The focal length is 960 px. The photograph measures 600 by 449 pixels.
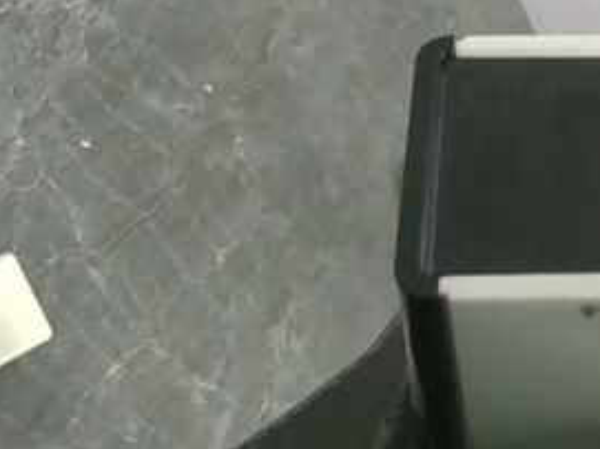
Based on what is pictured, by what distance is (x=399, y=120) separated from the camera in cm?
52.7

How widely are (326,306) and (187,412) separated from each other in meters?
0.097

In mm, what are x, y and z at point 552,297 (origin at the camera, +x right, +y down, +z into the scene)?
(19, 6, 73)

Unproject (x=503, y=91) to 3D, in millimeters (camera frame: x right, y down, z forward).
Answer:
(18, -12, 84)

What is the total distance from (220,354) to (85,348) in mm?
58

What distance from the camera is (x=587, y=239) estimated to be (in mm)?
74

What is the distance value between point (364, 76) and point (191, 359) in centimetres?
20.6

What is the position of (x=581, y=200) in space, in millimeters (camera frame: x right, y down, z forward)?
(23, -2, 76)

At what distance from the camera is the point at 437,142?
0.082m

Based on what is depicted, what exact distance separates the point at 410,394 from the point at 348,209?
0.368 meters

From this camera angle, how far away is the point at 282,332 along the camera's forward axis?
0.404 meters

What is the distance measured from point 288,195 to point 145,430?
0.131 meters

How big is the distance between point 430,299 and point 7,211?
26.5 cm

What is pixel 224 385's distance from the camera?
1.219 ft

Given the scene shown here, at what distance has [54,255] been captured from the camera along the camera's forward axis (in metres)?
0.330

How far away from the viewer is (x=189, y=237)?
1.239 feet

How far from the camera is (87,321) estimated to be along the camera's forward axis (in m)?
0.333

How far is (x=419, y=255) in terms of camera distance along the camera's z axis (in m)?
0.077
